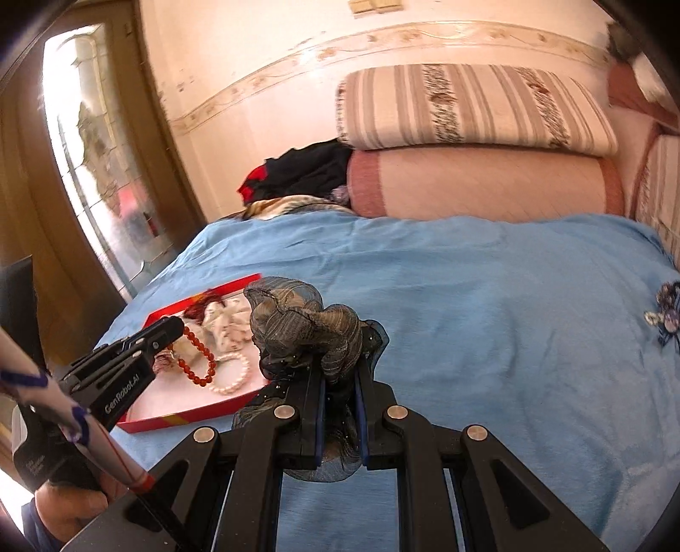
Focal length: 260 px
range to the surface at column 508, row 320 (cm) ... 28
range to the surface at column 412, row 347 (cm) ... 30
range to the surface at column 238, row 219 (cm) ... 76
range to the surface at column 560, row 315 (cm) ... 25
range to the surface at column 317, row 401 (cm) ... 9
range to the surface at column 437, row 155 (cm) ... 52
